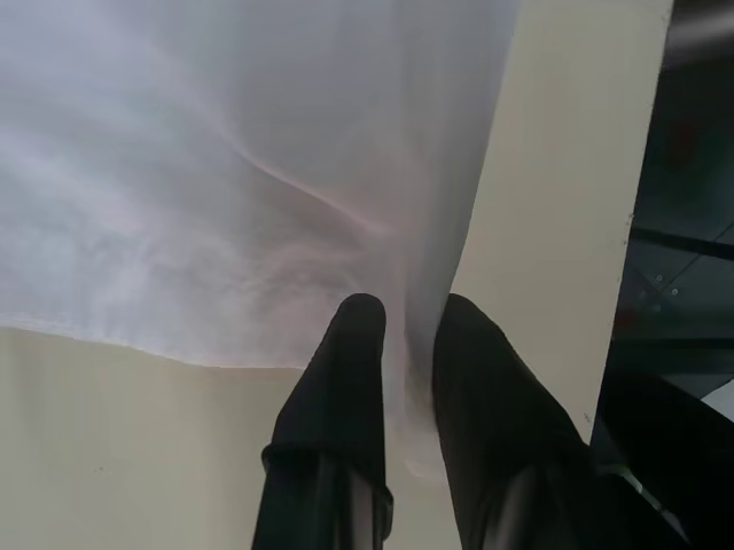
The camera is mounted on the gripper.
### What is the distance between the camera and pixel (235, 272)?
13.3 centimetres or so.

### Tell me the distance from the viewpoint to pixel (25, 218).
Close to 13.5 centimetres.

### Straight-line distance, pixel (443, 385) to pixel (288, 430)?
Estimated: 2.6 centimetres.

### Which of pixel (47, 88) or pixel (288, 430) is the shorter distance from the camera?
Pixel (288, 430) is closer.

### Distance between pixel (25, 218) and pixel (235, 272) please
~6.7 centimetres

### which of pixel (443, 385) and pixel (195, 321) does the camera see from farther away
Farther: pixel (195, 321)

